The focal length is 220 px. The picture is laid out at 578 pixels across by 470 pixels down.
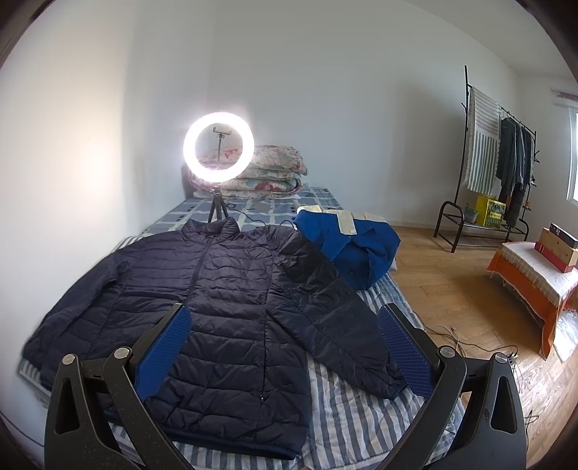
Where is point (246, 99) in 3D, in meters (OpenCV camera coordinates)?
(-0.303, -1.128, 1.520)

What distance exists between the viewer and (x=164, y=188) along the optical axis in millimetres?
1070

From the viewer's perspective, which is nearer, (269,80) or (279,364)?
(279,364)

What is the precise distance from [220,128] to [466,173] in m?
1.861

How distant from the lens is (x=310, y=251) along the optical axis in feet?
1.827

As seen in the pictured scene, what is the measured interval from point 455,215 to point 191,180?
2207 millimetres

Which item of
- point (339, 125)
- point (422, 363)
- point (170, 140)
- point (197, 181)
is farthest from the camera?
point (339, 125)

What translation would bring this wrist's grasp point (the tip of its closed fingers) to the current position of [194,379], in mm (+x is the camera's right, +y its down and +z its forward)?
(-150, 195, 168)

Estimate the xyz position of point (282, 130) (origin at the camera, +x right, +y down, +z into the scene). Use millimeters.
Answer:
(-13, -880, 1632)

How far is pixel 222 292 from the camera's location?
1.667 ft

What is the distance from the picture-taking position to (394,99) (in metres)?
1.456

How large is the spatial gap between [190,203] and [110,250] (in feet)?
2.161

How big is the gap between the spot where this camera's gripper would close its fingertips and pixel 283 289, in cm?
39.1

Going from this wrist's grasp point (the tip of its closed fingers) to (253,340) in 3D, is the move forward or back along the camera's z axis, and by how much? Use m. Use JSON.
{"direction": "forward", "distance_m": 0.256}

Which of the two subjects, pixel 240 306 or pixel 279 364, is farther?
pixel 240 306

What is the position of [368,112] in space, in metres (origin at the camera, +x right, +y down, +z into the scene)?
(0.701, -1.057, 1.532)

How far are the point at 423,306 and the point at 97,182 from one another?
4.923 feet

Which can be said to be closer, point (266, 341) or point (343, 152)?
point (266, 341)

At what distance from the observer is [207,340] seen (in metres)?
0.367

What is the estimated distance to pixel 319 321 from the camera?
44.1 centimetres

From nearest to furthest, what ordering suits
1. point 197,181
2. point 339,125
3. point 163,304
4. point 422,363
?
point 422,363 → point 163,304 → point 197,181 → point 339,125

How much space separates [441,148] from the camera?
1.587 meters

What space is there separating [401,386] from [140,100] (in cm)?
127.8

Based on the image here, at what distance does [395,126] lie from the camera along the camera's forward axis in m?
1.560

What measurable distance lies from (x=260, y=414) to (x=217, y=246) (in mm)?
563

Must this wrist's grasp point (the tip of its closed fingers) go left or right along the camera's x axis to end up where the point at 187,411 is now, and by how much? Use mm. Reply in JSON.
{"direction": "left", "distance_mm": 149}

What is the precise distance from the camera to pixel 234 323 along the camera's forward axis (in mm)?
416
